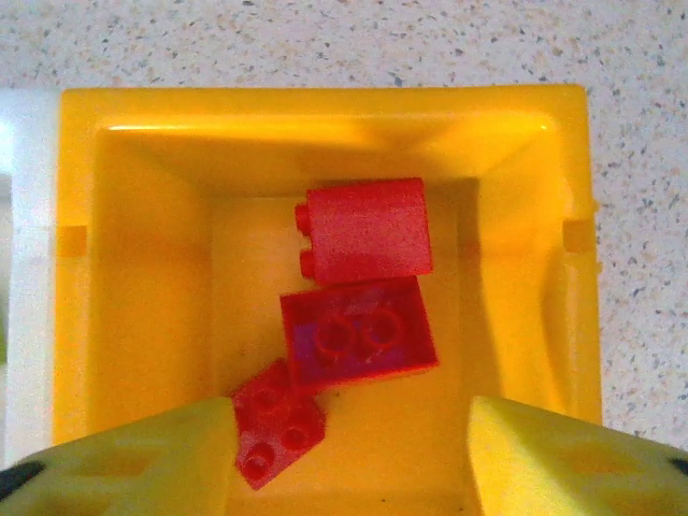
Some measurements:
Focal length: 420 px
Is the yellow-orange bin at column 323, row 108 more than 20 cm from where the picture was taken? No
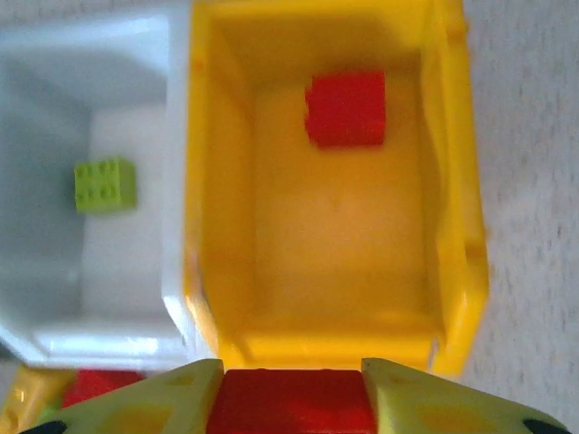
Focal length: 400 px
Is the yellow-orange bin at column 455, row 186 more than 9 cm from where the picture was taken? Yes
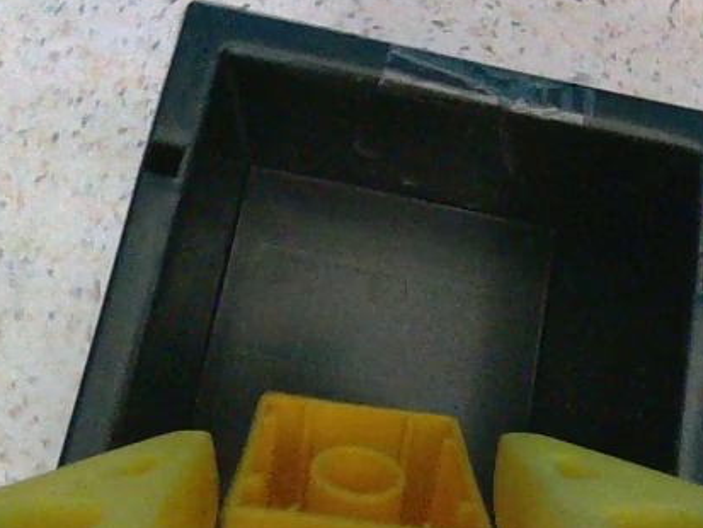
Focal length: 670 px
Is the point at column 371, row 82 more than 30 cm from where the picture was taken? No
